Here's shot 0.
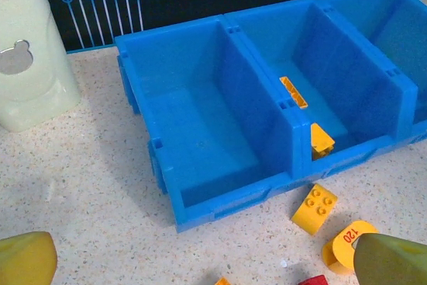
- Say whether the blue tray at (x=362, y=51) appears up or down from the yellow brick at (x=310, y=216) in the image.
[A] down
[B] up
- B
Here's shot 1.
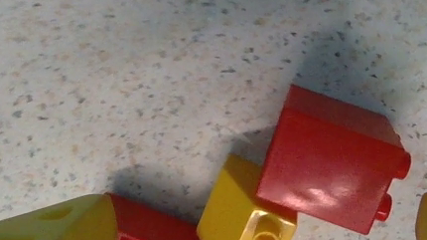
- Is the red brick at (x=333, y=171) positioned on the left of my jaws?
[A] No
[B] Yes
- A
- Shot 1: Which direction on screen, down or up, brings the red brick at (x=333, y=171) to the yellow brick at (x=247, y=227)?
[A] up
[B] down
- B
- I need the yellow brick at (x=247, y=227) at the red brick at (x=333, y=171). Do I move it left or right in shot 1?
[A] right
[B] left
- A
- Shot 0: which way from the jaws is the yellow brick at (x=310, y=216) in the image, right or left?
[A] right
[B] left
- A
